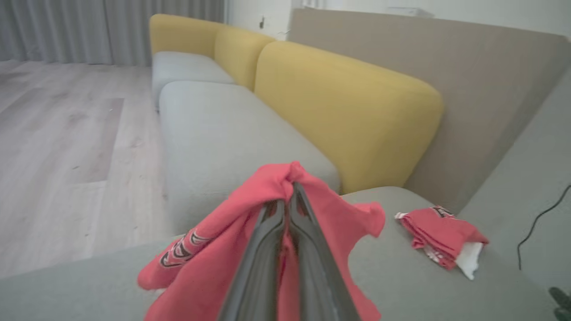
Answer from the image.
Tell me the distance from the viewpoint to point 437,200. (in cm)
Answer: Approx. 87.4 centimetres.
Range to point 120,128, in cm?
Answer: Approx. 145.3 centimetres.
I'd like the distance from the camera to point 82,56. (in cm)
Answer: Approx. 261.7 centimetres.
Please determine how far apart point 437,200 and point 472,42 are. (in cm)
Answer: Approx. 58.9 centimetres.
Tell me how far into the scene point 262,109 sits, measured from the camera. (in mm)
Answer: Approx. 1189 millimetres.
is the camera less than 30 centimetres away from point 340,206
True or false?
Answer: True.
